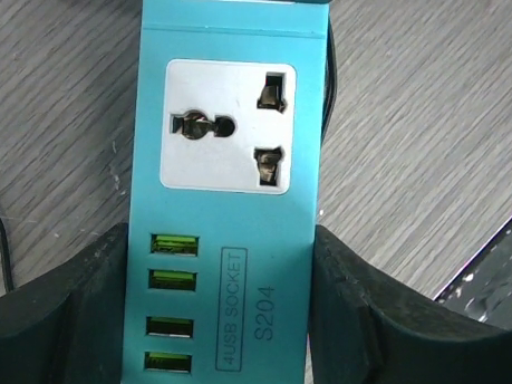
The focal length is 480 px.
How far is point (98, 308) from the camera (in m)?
0.107
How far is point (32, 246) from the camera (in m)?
0.156
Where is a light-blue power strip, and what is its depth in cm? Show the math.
Location: (221, 240)
Edge pixels: (132, 204), (316, 216)
Size in pixels = √((316 - 132)² + (216 - 204)²) = 184 px
Real size ≈ 4.8 cm
Depth = focal length × real size / size in pixels = 480 × 4.8 / 184 = 12.5 cm
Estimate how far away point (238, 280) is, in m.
0.124
